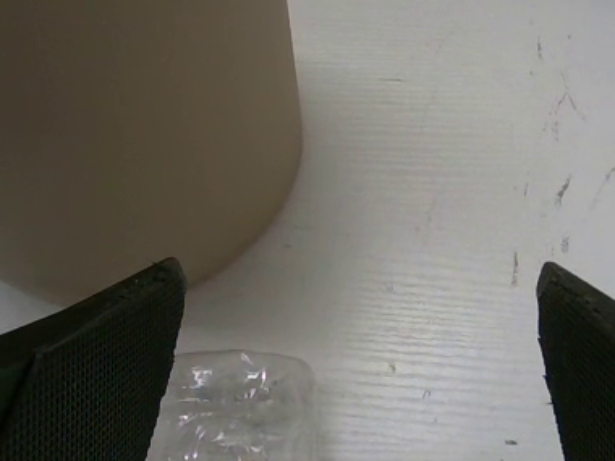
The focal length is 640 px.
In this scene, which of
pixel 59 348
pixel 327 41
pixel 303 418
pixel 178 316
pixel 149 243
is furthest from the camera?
pixel 327 41

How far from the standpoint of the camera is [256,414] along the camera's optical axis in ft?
0.80

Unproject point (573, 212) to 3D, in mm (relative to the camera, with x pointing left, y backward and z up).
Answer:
(-115, -263, 8)

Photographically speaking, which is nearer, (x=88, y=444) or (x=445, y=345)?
(x=88, y=444)

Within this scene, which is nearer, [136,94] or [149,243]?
[136,94]

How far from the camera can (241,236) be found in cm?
26.3

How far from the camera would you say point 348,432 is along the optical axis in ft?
0.78

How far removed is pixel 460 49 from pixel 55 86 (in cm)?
22.0

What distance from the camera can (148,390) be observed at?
0.13 metres

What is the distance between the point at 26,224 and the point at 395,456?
0.481ft

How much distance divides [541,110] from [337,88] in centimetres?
9.8

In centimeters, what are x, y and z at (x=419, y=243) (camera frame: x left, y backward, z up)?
(-4.8, -26.6, -0.5)

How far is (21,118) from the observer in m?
0.14

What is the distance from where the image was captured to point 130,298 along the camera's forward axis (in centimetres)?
12.5

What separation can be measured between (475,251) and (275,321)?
87mm

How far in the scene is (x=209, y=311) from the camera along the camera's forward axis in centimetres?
26.6

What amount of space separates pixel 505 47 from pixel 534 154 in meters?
0.06

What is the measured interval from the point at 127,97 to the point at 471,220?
0.16 m

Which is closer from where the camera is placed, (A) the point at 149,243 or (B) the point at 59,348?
(B) the point at 59,348

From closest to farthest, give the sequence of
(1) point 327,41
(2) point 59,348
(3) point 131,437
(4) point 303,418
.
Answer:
(2) point 59,348 → (3) point 131,437 → (4) point 303,418 → (1) point 327,41

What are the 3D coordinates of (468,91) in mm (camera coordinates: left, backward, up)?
(-77, -296, 67)

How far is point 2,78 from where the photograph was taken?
0.431 feet

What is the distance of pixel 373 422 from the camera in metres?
0.24
